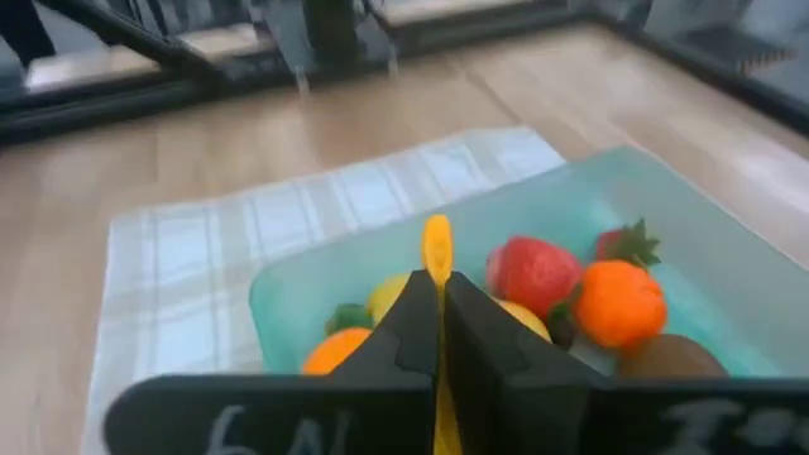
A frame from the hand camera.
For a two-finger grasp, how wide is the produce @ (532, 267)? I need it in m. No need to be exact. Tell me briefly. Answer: For the produce @ (532, 267), the width is 0.05 m.
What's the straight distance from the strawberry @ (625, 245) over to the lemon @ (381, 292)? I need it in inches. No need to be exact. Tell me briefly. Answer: The distance separating the strawberry @ (625, 245) and the lemon @ (381, 292) is roughly 6 in.
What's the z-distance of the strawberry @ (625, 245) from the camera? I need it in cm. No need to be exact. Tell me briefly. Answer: Measured from the camera, the strawberry @ (625, 245) is 25 cm away.
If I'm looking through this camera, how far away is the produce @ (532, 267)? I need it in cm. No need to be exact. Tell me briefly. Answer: The estimated depth of the produce @ (532, 267) from the camera is 22 cm.
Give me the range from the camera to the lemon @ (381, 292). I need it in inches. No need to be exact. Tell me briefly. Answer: Looking through the camera, the lemon @ (381, 292) is about 9 in away.
